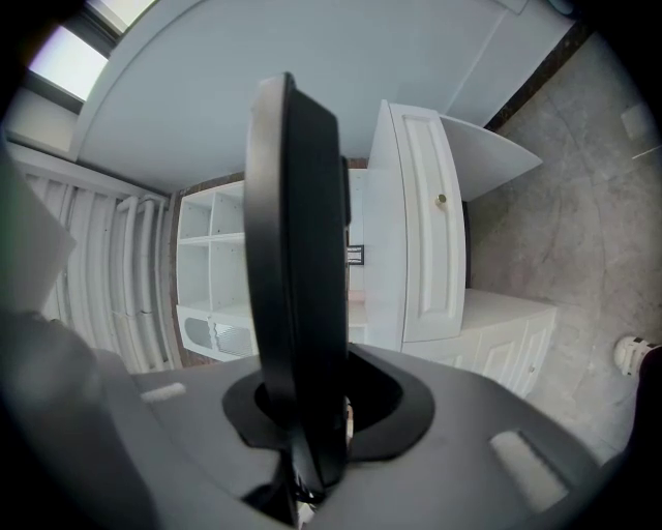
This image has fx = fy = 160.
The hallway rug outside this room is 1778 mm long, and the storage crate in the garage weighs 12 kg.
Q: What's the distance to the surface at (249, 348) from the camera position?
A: Approximately 68.7 centimetres.
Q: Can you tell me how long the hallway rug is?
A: The hallway rug is 1778 mm long.
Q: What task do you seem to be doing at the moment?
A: No clear task can be made out, as the view just shows the gripper in a room with white furniture.
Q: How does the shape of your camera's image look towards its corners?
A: The wide-angle view bends straight lines and fades to black at the corners.
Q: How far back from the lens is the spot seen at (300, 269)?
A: Approximately 5.5 centimetres.
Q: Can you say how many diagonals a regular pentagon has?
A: A regular pentagon has five diagonals.
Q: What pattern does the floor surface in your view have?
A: Marbled
